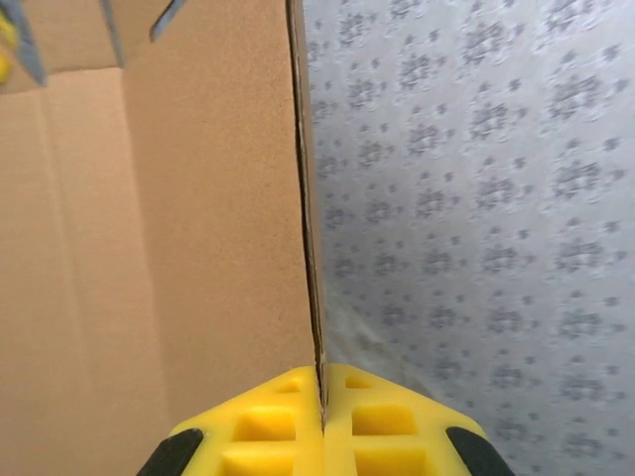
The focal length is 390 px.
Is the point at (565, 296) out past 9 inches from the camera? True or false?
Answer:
True
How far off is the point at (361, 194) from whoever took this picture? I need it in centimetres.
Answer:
60.6 centimetres
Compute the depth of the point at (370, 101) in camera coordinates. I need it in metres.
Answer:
0.550 metres
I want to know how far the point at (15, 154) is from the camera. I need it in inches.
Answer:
8.7 inches
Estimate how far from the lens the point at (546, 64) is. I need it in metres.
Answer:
0.407 metres
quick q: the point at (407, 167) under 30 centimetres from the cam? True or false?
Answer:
False
